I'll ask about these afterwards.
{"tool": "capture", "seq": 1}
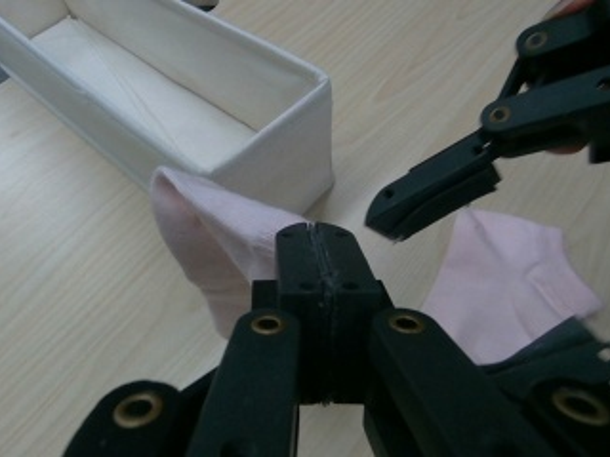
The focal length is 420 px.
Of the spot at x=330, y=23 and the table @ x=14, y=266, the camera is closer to the table @ x=14, y=266.
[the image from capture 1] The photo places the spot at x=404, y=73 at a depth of thirty-nine centimetres.
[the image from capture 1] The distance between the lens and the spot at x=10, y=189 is thirty-five centimetres.
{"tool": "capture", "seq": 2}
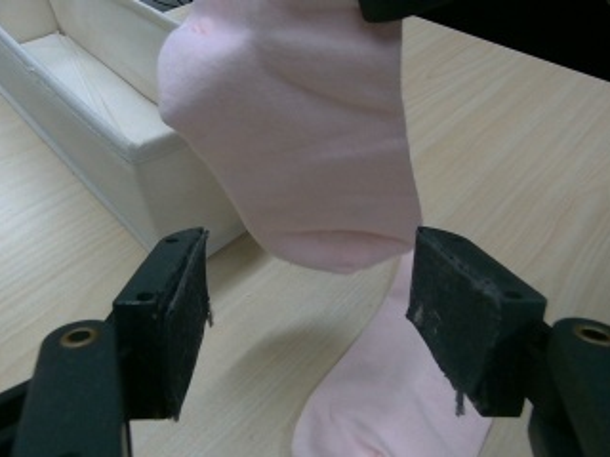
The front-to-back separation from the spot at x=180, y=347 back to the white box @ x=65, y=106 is sixteen centimetres.
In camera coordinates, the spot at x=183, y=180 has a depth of twenty-two centimetres.
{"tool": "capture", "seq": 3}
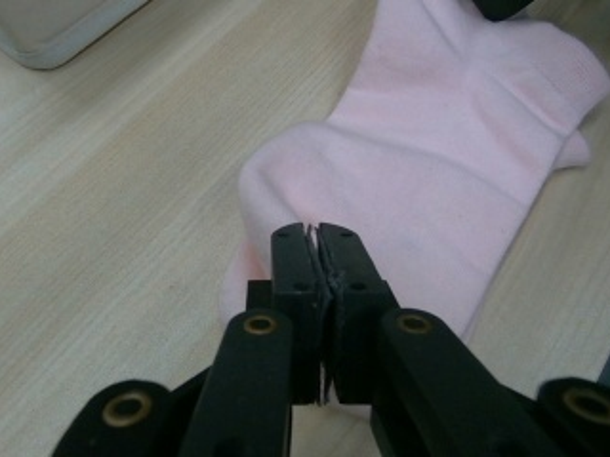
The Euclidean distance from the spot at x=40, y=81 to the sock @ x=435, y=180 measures seventeen centimetres.
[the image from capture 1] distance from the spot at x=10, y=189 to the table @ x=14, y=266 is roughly eight centimetres
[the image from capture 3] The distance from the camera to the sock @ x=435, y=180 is fifteen centimetres.
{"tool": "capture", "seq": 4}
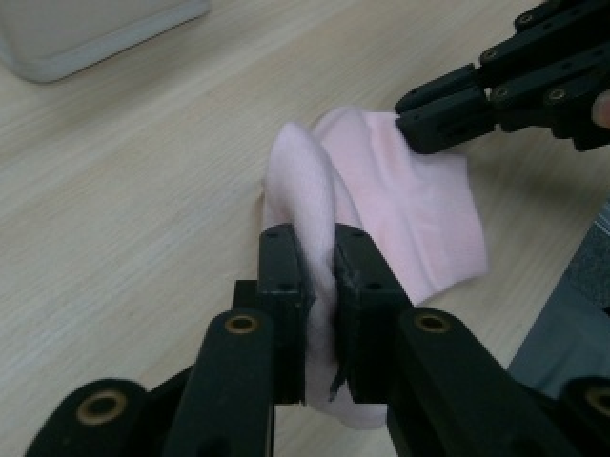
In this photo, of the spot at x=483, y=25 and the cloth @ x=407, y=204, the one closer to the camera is the cloth @ x=407, y=204.
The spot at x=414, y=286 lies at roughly eighteen centimetres from the camera.
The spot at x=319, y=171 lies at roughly ten centimetres from the camera.
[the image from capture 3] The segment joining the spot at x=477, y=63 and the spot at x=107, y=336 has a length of seventeen centimetres.
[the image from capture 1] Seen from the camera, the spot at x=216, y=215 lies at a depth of fourteen centimetres.
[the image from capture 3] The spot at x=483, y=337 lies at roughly fourteen centimetres from the camera.
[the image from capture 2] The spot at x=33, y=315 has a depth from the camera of twenty-five centimetres.
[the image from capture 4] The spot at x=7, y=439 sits thirteen centimetres from the camera.
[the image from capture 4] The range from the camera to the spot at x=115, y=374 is fourteen centimetres.
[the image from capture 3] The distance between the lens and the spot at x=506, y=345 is fourteen centimetres.
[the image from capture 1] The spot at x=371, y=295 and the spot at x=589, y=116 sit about eight centimetres from each other.
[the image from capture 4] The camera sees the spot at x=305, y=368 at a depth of nine centimetres.
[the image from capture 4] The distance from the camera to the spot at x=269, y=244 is nine centimetres.
